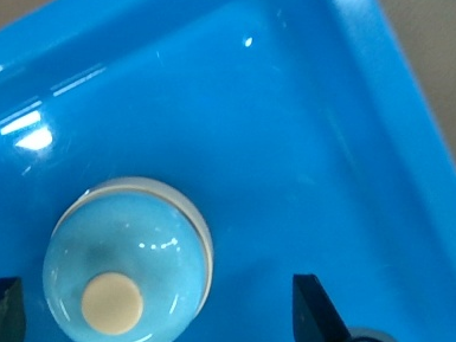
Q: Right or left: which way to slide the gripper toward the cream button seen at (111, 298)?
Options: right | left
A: left
